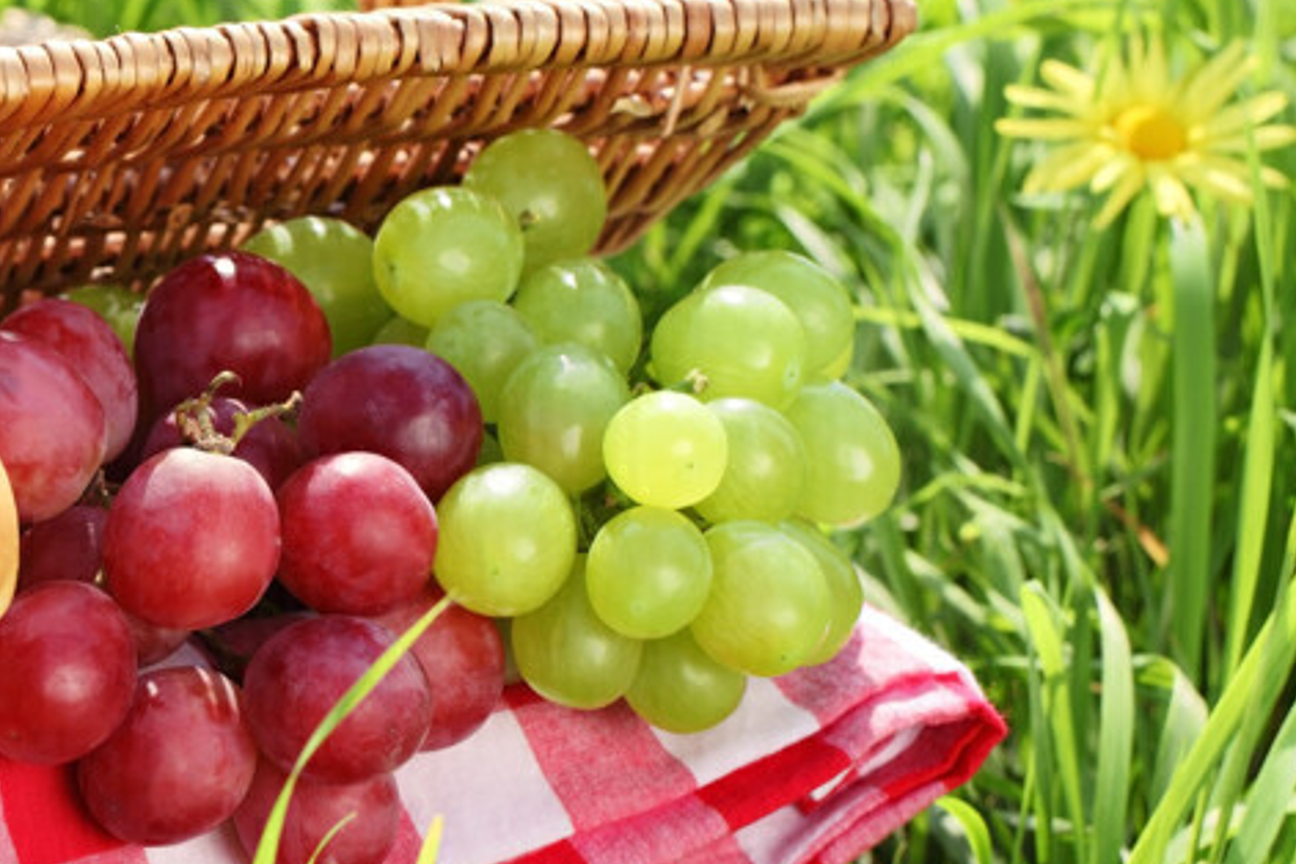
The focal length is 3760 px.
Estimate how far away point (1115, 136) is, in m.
1.022
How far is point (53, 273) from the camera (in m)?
0.930
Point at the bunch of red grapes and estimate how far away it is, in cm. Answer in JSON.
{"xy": [224, 565], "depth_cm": 80.5}
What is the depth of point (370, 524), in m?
0.824
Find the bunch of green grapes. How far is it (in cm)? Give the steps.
Pixel: (623, 436)
Endpoints: (411, 199), (815, 661)
Size in pixels = sqrt((815 - 411)^2 + (661 - 199)^2) = 614 px
True size ≈ 14.1 cm
Distance = focal length * true size / size in pixels = 3760 * 14.1 / 614 = 86.3 cm
